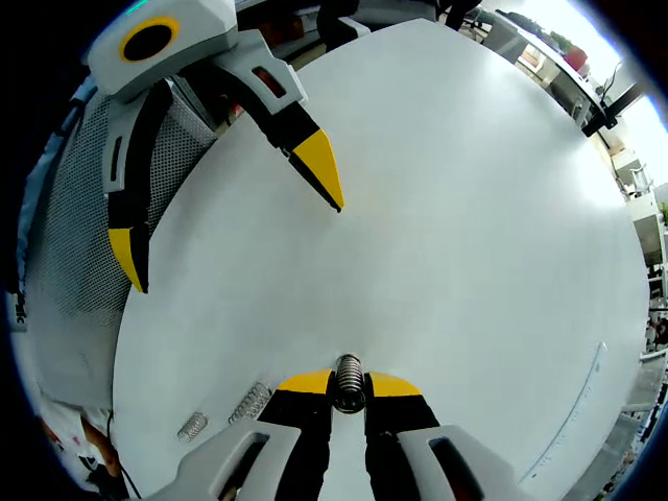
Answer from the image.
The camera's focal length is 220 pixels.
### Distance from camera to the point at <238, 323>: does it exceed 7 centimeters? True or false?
true

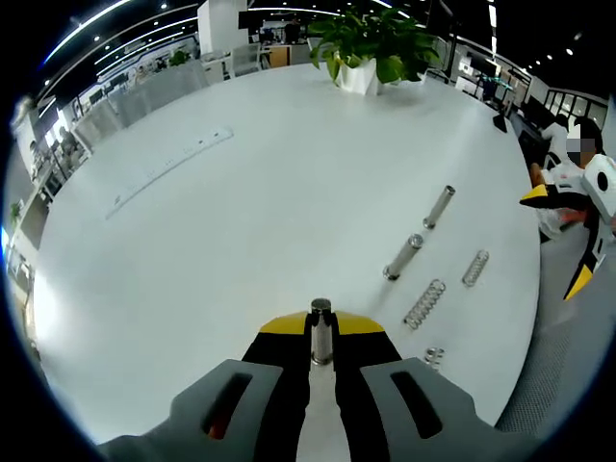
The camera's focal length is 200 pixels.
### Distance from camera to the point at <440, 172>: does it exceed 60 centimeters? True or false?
false

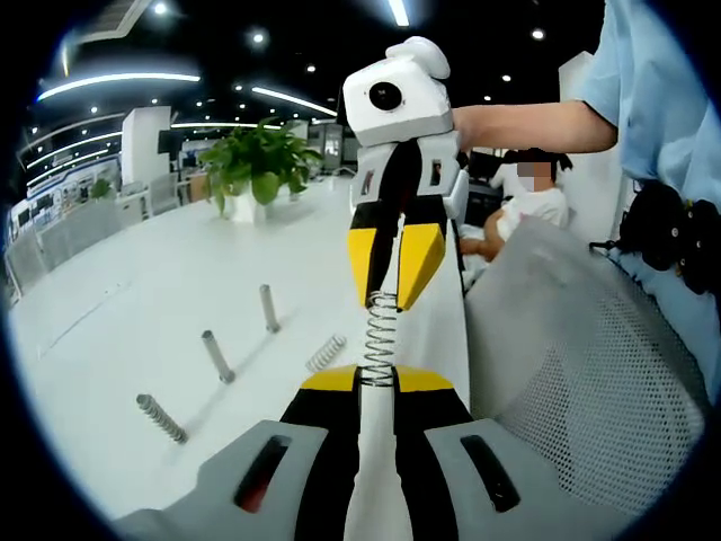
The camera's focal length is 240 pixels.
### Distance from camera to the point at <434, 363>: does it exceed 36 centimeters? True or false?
false

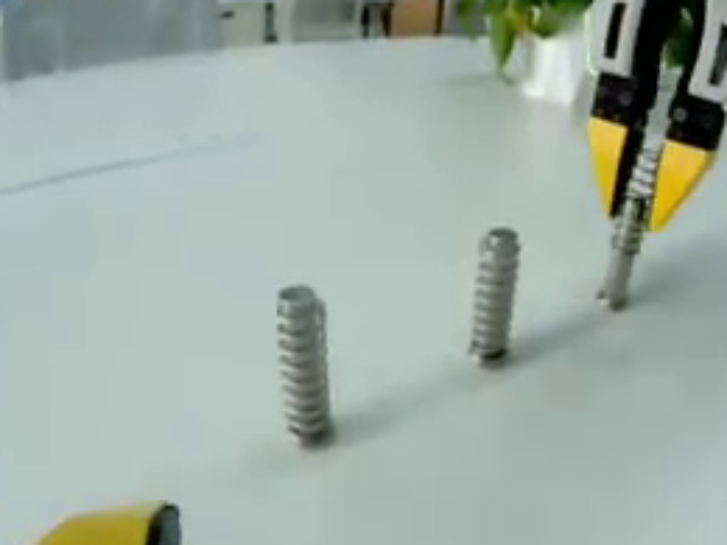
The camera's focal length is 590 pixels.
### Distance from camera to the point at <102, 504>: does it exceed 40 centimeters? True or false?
false

